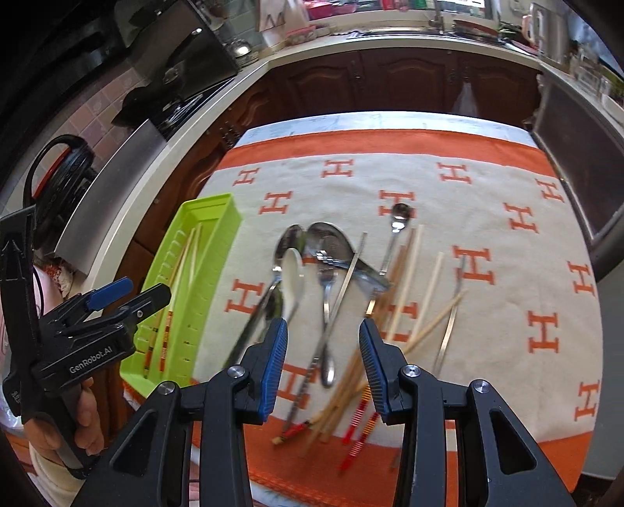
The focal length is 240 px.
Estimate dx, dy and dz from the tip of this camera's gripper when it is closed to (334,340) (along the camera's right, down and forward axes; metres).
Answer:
(0.010, 0.035, 0.099)

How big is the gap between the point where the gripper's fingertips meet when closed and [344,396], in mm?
106

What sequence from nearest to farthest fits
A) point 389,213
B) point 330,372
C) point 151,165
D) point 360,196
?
point 330,372
point 389,213
point 360,196
point 151,165

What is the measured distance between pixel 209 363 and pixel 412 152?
1.352 feet

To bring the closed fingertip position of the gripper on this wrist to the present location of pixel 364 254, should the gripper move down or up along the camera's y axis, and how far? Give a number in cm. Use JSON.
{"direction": "up", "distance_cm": 5.2}

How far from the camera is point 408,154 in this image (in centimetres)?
32.3

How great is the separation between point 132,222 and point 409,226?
458mm

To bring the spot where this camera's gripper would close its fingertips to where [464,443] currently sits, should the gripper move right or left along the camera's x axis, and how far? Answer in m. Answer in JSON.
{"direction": "right", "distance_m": 0.047}

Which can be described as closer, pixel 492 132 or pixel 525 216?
pixel 525 216

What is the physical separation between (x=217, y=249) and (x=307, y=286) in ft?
0.44

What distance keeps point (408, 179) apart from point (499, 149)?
201mm

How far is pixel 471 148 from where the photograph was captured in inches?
11.82

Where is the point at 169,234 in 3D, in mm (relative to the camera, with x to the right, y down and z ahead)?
(-246, -54, 324)

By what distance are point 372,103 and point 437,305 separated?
893 millimetres

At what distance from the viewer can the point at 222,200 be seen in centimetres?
32.6

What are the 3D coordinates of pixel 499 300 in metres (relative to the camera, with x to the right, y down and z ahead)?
(0.182, 0.033, 0.197)

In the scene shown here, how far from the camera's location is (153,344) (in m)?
0.28

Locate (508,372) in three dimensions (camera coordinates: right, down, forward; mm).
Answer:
(178, 100, 162)

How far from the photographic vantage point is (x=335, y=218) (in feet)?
0.98

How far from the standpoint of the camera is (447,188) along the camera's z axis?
0.906ft

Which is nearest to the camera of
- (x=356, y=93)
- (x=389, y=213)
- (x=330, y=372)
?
(x=330, y=372)

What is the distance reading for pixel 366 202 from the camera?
0.30m

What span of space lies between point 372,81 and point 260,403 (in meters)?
0.99

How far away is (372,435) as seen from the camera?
0.573ft

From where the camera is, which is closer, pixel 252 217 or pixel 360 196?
pixel 360 196

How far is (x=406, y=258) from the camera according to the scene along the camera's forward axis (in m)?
0.25

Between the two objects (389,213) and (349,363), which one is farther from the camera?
(389,213)
